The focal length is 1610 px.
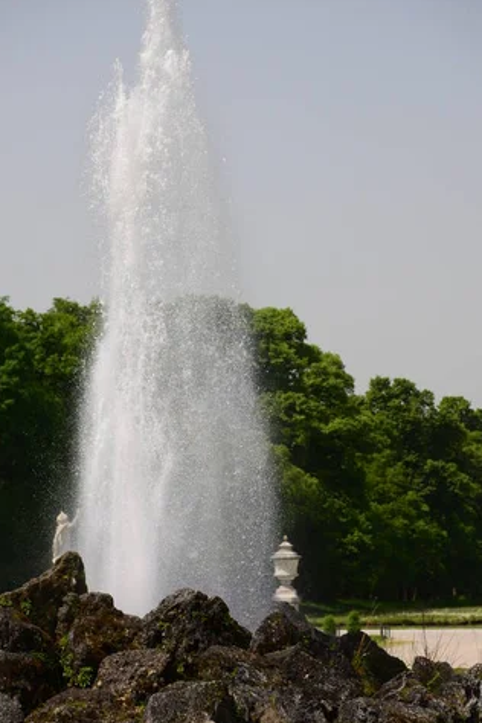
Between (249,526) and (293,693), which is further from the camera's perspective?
(249,526)

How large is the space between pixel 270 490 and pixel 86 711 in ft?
157

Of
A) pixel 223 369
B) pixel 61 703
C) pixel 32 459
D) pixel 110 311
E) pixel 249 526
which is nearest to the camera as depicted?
pixel 61 703

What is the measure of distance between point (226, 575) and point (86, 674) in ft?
50.0

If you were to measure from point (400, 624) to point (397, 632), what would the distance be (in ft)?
25.7

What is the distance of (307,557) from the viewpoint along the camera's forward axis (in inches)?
3076

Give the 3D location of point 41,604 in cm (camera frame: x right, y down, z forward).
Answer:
(-332, 405, 2675)

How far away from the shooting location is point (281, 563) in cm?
4259

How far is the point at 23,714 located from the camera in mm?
23288

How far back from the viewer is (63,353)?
74912 millimetres

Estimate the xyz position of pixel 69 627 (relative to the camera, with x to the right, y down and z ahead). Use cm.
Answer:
(-277, 429, 2587)

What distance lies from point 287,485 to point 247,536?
19.0 metres

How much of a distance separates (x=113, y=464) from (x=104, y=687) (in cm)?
1374

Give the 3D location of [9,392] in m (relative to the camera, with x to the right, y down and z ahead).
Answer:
(-9.38, 1.27, 65.32)

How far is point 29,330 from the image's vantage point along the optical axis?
75.7 metres

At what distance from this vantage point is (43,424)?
6610cm

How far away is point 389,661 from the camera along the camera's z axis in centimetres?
2592

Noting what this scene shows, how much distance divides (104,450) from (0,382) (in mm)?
28514

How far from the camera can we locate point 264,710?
73.8 ft

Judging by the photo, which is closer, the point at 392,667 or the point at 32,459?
the point at 392,667

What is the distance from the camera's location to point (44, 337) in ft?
246

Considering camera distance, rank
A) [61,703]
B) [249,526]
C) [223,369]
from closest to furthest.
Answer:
[61,703]
[223,369]
[249,526]

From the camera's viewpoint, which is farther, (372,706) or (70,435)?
(70,435)
